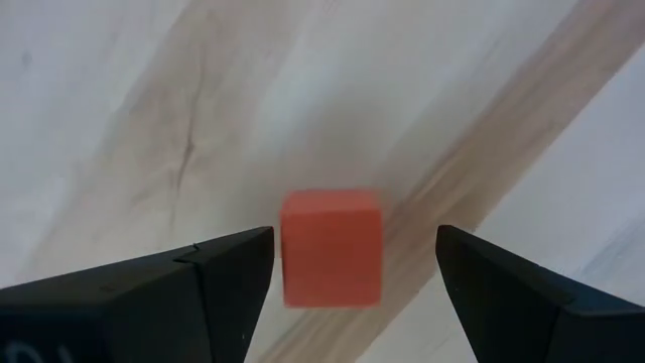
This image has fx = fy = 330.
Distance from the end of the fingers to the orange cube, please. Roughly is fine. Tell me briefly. Approximately 16 mm.
